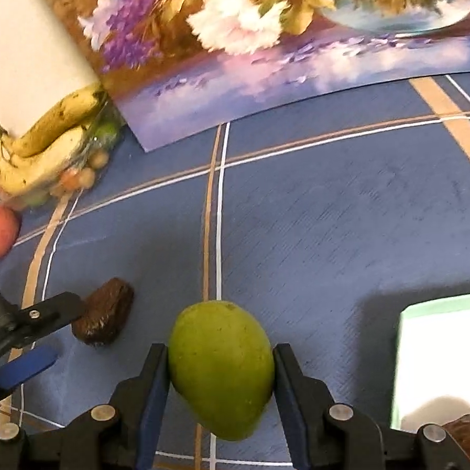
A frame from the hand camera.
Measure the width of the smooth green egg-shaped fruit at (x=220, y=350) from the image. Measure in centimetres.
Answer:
Roughly 3.6 centimetres
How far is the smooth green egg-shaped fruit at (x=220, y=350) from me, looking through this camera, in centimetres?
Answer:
Roughly 10.0 centimetres
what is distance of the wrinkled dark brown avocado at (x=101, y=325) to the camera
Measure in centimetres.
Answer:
Roughly 21.2 centimetres
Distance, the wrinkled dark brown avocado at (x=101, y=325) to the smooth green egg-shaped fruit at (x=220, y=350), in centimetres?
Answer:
Roughly 14.0 centimetres
